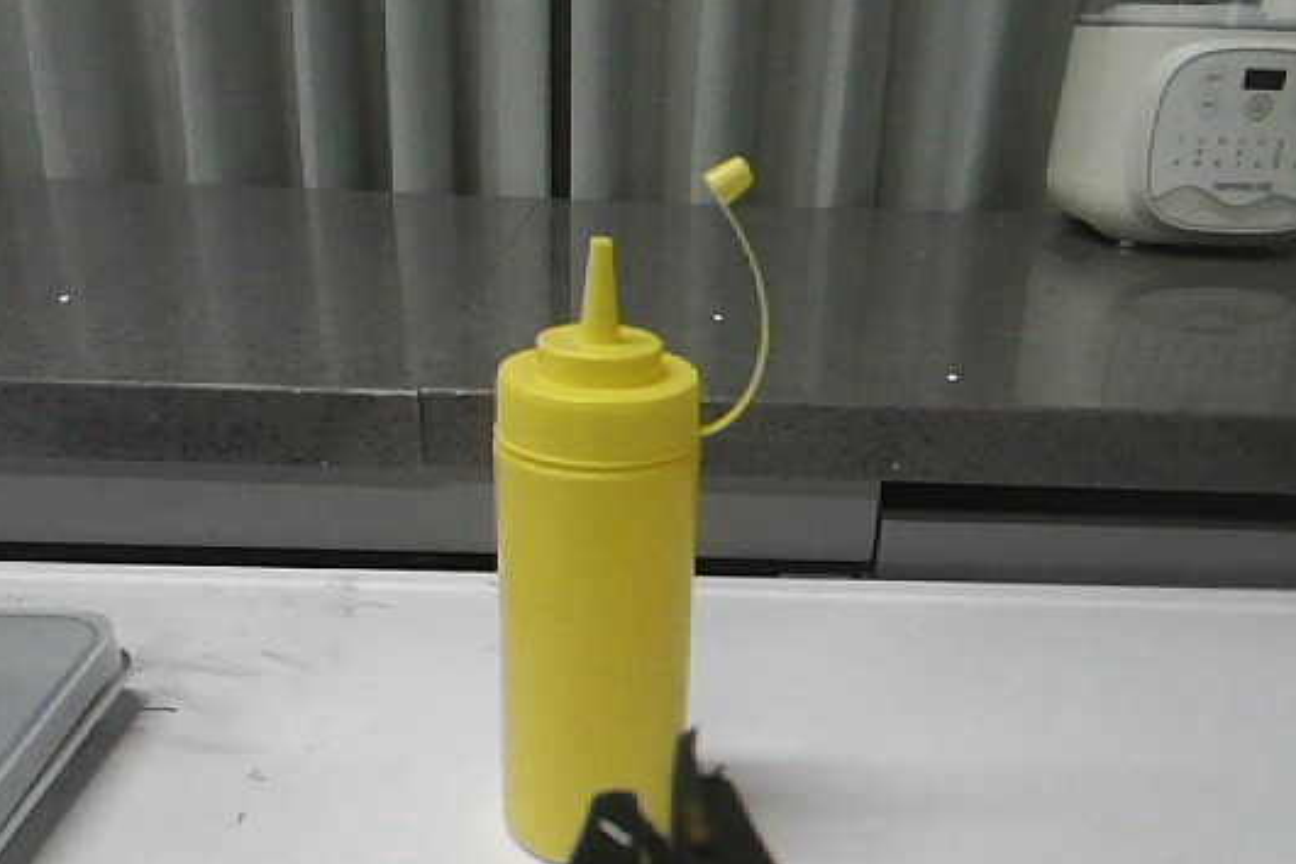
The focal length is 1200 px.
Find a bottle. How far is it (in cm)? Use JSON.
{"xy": [599, 408], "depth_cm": 32.8}
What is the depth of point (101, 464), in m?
0.580
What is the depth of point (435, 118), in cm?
110.8
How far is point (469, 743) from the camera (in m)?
0.465
